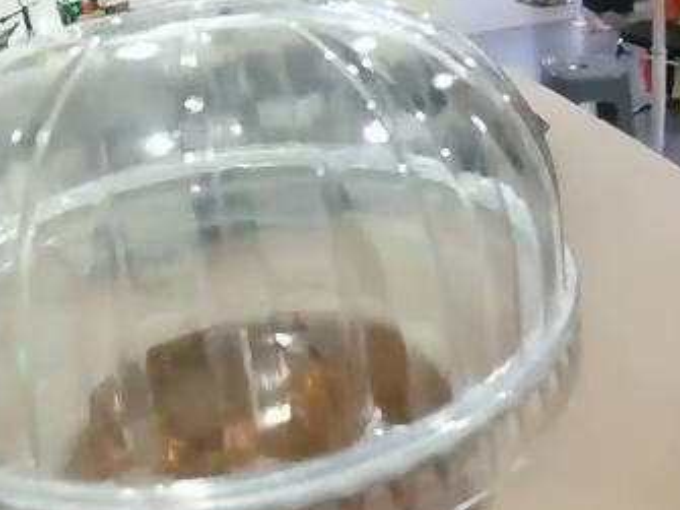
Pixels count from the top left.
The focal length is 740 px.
Which has more distance from the camera: point (x=634, y=354) or point (x=508, y=405)? point (x=634, y=354)
Point (x=624, y=13) is how far from the camera in meters? 3.97 m
Of point (x=571, y=21) and point (x=638, y=100), which is a longer way from the camera? point (x=571, y=21)
